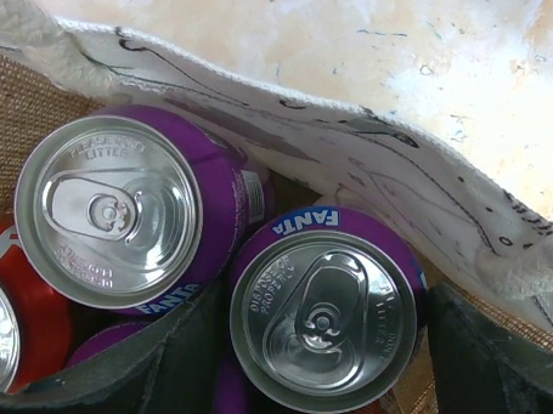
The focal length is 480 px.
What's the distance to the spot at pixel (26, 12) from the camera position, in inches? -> The spot at pixel (26, 12) sits about 4 in away.
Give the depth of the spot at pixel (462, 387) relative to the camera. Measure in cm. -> That's 10 cm.
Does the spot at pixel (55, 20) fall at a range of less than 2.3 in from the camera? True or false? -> False
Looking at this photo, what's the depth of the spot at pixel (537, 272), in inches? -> I'd estimate 4 in.
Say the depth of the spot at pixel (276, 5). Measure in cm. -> The spot at pixel (276, 5) sits about 24 cm away.
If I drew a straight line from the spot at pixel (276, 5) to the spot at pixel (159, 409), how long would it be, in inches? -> 8 in or so.
